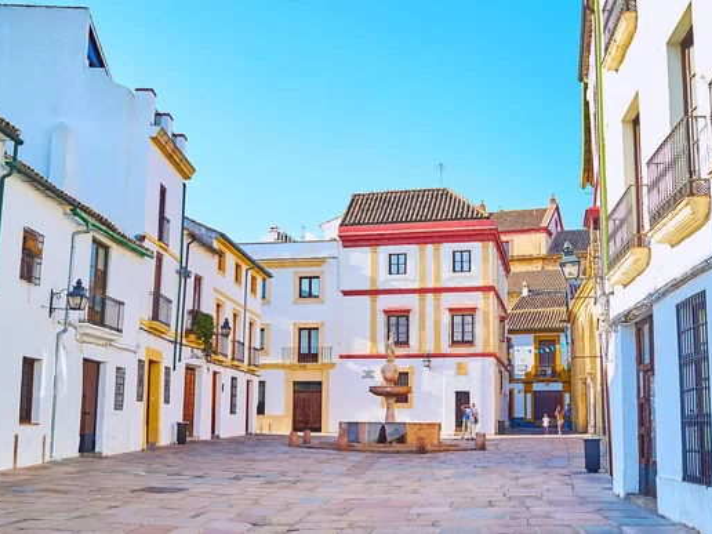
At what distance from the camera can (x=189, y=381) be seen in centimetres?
2637

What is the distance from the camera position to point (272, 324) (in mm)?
38862

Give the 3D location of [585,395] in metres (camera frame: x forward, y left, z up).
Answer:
(39.64, -10.41, -5.82)

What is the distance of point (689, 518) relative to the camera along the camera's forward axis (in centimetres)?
827

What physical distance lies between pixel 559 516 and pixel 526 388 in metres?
43.6

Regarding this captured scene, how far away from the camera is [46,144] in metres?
21.2

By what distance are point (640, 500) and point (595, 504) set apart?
0.62 m

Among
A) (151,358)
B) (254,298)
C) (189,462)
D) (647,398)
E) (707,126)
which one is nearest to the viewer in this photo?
(707,126)

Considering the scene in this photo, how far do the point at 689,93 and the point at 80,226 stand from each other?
1269 centimetres

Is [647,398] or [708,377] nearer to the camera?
[708,377]

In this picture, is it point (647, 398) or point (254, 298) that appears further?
point (254, 298)

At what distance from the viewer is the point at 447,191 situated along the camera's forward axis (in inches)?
1562

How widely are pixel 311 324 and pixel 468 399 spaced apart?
7686mm

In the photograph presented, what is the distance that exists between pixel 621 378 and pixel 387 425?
13.1 m

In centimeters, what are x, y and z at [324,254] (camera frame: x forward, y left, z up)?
(3888, 138, 55)

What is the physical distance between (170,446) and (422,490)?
11769 millimetres

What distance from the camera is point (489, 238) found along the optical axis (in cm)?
3672

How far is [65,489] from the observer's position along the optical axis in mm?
12011

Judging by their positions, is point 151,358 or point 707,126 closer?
point 707,126

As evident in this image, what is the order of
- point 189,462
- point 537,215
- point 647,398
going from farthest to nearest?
point 537,215 > point 189,462 > point 647,398

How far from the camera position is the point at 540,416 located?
171ft

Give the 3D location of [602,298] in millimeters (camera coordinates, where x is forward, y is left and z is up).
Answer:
(12928, -3641, -469)

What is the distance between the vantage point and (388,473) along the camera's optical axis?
52.1 feet
